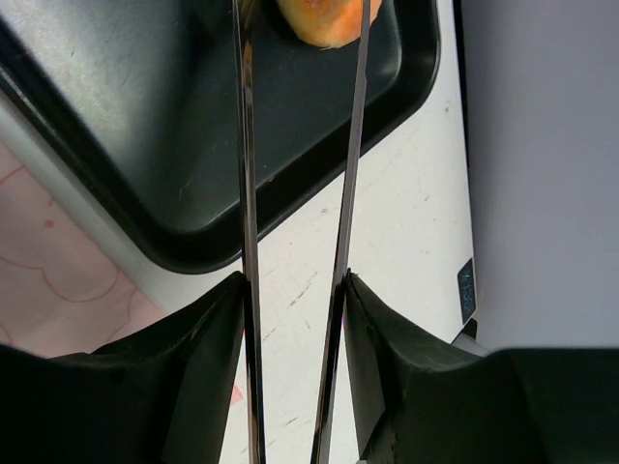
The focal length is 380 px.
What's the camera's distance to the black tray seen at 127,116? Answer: 173 millimeters
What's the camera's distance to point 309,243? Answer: 278 millimeters
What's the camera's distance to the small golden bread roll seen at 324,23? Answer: 191 millimeters
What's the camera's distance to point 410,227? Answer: 358 millimeters
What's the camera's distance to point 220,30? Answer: 188 millimeters
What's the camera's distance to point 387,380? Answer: 66 millimeters
